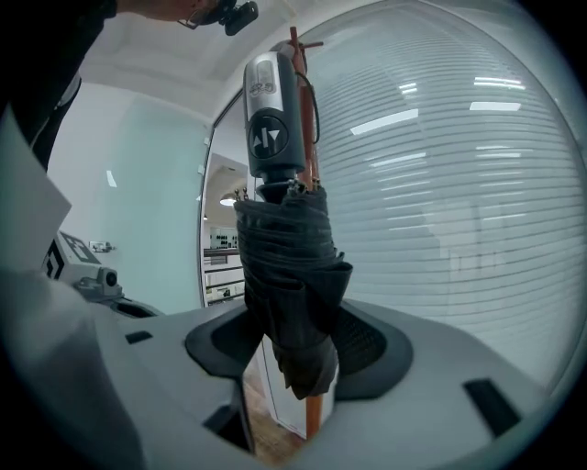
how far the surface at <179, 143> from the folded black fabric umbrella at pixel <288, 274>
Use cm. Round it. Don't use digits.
one hundred fifty-eight centimetres
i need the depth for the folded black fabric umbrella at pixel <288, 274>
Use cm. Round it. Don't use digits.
seven centimetres
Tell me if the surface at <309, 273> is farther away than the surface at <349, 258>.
no
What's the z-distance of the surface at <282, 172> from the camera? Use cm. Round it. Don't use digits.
nine centimetres
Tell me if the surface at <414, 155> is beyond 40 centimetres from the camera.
no
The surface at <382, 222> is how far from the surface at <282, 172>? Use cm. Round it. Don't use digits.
twenty-five centimetres
